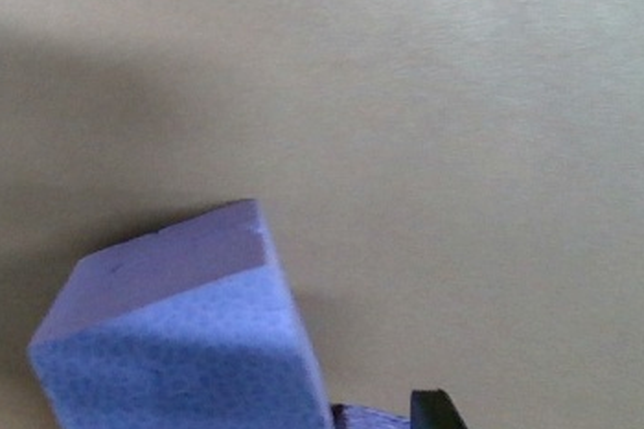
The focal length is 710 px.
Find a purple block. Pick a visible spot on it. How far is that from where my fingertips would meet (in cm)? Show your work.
Where the fingertips would meet: pixel (203, 404), depth ≈ 16.4 cm
Purple block: pixel (179, 372), depth ≈ 16.1 cm
Forward = object depth - fingertip depth = 16.1 - 16.4 = -0.3 cm
Right of the fingertips ≈ -0.5 cm
Down from the fingertips ≈ -0.8 cm
Straight-line distance = √(forward² + right² + down²) = √((-0.3)² + (-0.5)² + (-0.8)²) = 1.0 cm
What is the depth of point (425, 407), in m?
0.138
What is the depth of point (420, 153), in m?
0.218
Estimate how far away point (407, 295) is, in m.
0.223
